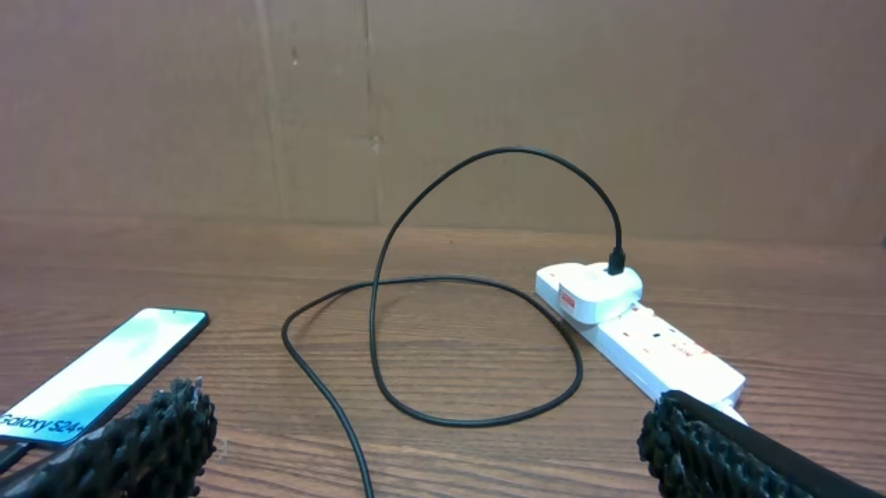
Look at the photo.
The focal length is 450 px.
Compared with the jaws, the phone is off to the left.
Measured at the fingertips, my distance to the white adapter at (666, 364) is 30.3 cm.
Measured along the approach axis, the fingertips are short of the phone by 19.0 cm.
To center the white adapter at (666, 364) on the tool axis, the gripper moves 17.1 cm to the right and 15.0 cm down.
